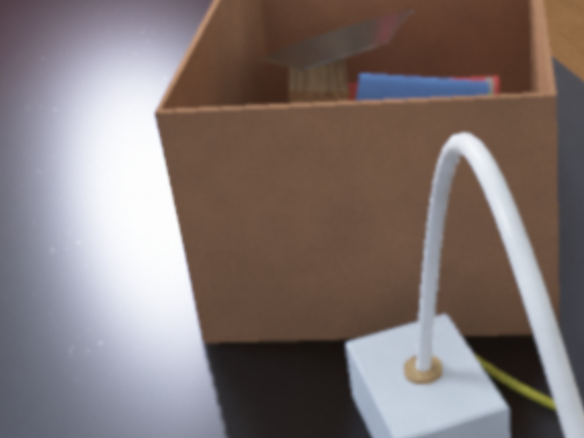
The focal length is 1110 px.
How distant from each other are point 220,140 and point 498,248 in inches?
9.16

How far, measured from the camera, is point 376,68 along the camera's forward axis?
48.34 inches

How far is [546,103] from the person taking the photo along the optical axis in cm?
78.9

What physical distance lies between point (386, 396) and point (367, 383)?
2.1cm

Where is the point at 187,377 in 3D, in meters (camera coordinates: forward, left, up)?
(0.923, 0.084, -0.128)

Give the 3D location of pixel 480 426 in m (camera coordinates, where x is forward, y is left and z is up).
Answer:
(0.761, -0.129, -0.143)

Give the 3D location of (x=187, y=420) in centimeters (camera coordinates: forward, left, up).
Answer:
(87.9, 7.9, -15.5)

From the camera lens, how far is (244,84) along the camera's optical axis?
111.6 cm

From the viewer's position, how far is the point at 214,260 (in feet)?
2.98

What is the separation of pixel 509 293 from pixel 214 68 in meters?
0.33

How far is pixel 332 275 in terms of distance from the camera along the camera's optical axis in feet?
2.95

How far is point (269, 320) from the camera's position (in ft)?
3.07

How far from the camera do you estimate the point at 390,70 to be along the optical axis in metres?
1.23

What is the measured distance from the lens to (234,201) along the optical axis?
874mm

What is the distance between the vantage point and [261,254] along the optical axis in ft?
2.95
